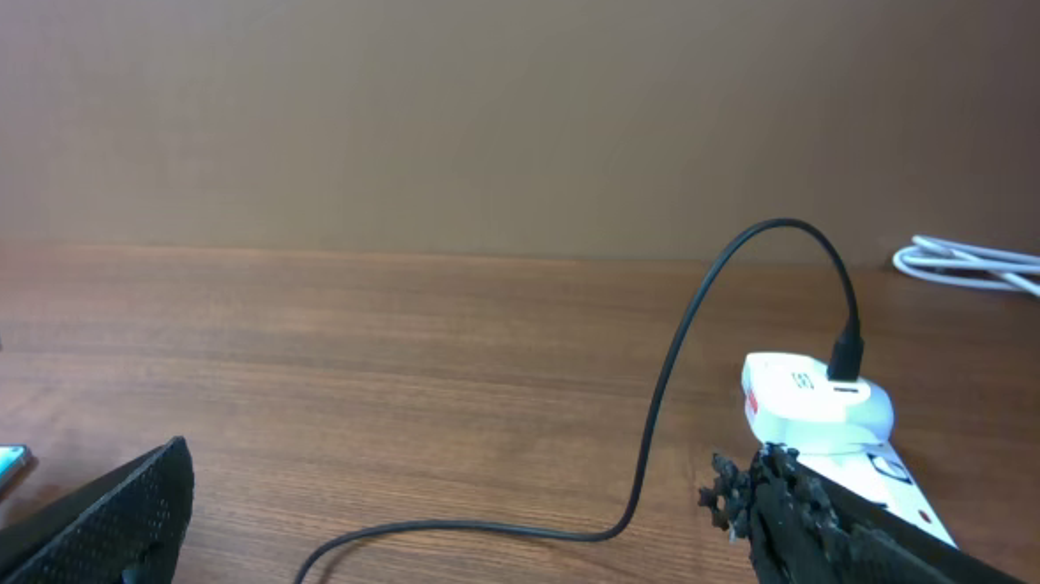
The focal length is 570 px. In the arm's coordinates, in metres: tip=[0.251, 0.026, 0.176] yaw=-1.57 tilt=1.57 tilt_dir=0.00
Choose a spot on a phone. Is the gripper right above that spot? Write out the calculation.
Phone: pixel (9, 459)
Going straight down, the gripper lands: below the picture
Offset right in the picture ≈ -0.300 m
Offset up in the picture ≈ 0.201 m
Picture right, in the arm's axes = (cos(yaw), sin(yaw)) = (cos(-1.57), sin(-1.57)) = (0.001, -1.000)
Picture up, in the arm's axes = (-sin(yaw), cos(yaw)) = (1.000, 0.001)
Move = offset right × picture right + offset up × picture up = -0.300 × (0.001, -1.000) + 0.201 × (1.000, 0.001) = (0.201, 0.300) m
New position = tip + move = (0.251, 0.026) + (0.201, 0.300) = (0.452, 0.326) m
Distance to move = √(0.201² + 0.300²) = 0.361 m
Lined up (within 0.02 m)? 0.361 ≥ 0.02, so no
